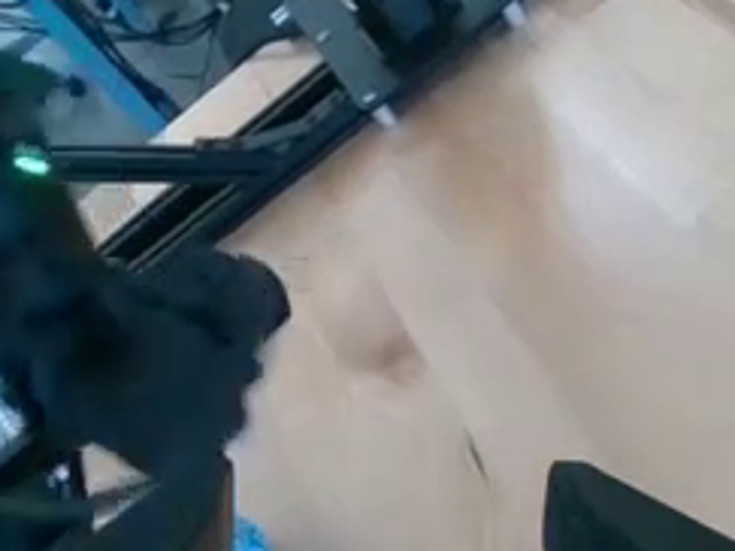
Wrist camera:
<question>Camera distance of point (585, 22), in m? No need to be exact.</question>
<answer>0.63</answer>
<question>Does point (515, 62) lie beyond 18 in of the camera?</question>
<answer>yes</answer>
